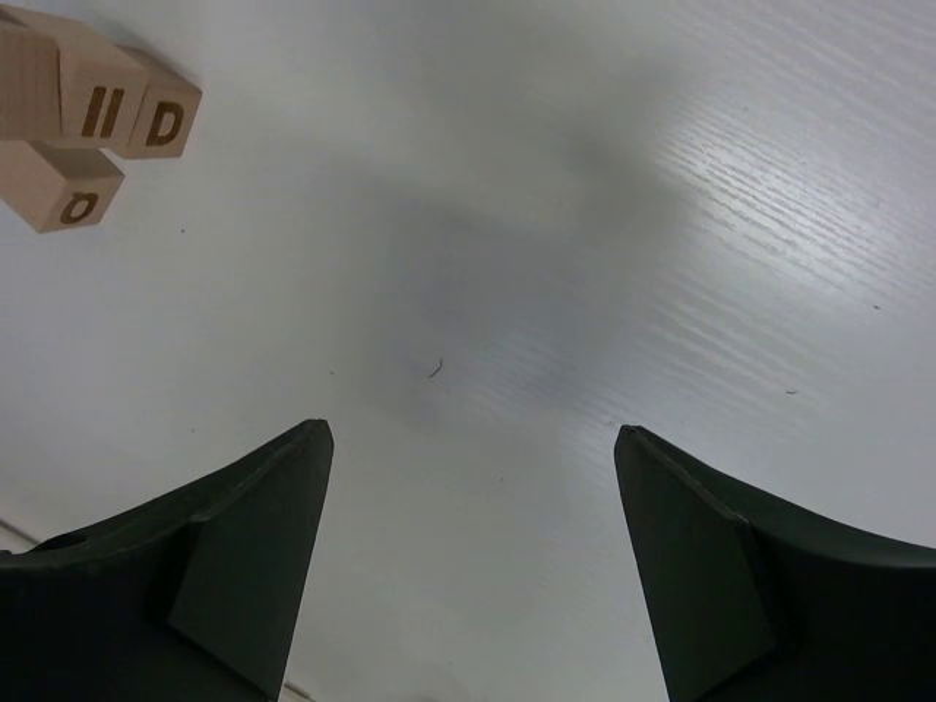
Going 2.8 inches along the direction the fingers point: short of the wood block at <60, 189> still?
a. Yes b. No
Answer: a
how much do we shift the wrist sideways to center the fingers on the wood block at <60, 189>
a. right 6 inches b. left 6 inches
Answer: b
